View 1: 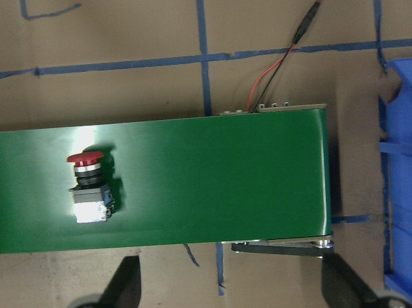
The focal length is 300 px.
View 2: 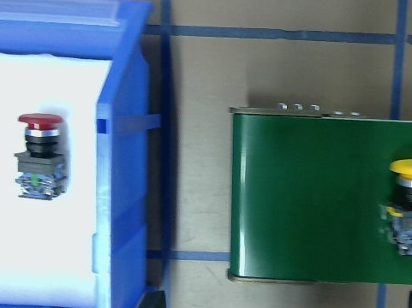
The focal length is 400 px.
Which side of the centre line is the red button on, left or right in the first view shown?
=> left
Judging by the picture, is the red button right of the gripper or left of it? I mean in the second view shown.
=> left
